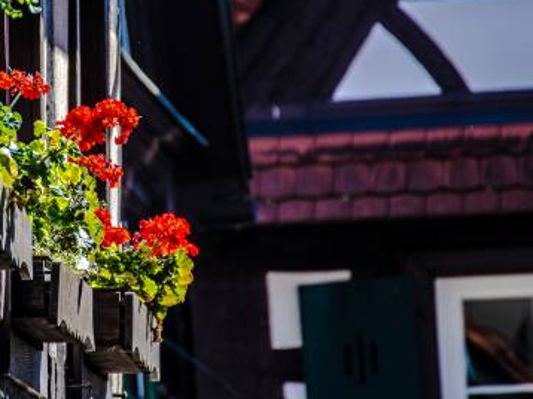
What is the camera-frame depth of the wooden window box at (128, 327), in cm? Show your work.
Opposite edges: (124, 291), (124, 374)
Physical span across the view: about 25.9 cm
Apparent span = 374 - 291 = 83 px
Focal length: about 3950 px
Depth = focal length * physical span / apparent span = 3950 * 25.9 / 83 = 1232.6 cm
